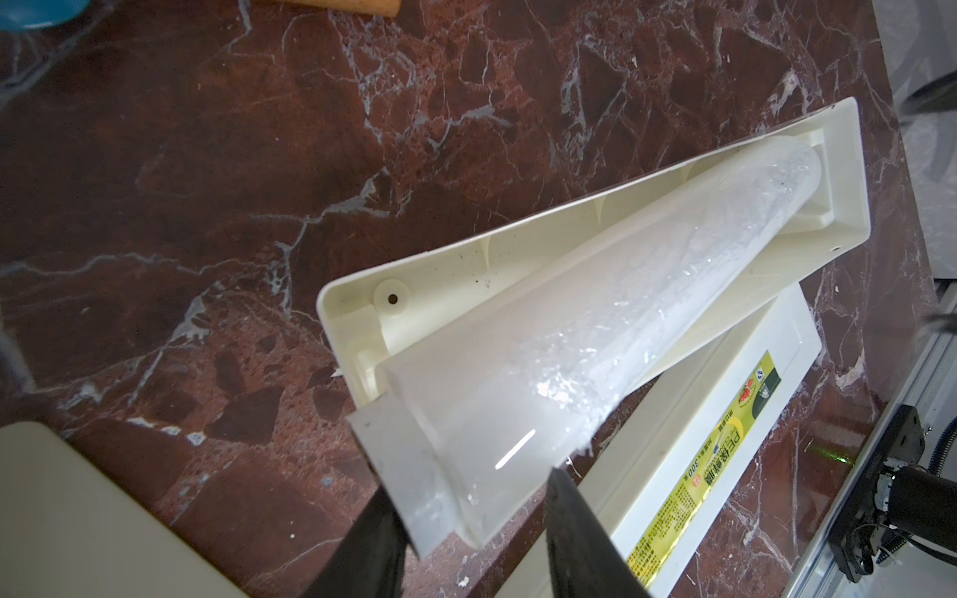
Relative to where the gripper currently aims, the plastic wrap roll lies 5.9 cm right and 3.8 cm up.
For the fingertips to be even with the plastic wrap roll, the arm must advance 4.6 cm.
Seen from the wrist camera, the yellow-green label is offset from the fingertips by 15.2 cm right.
